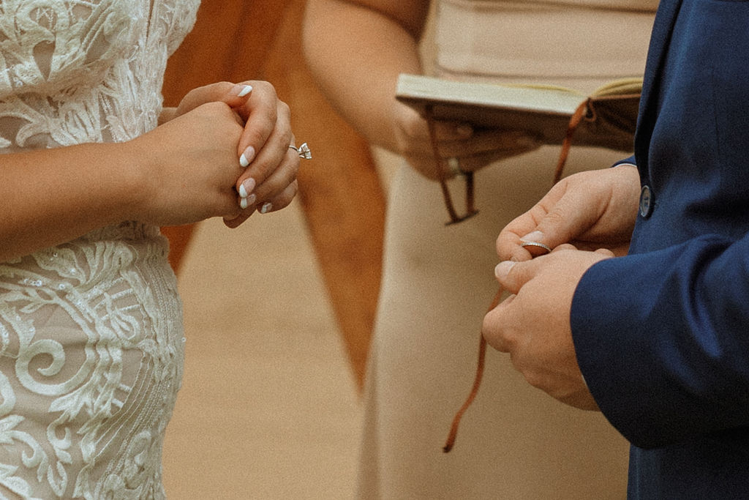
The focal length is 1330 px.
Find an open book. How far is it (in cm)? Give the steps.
Location: (531, 107)
Endpoints: (396, 94), (636, 118)
Size in pixels = √((636 − 396)² + (118 − 94)²) = 241 px
Actual size ≈ 22.0 cm
Distance from the camera = focal length × actual size ÷ size in pixels = 1330 × 22.0 ÷ 241 = 121.4 cm
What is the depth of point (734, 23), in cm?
87.2
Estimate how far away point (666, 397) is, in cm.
86.9
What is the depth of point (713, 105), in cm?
87.7
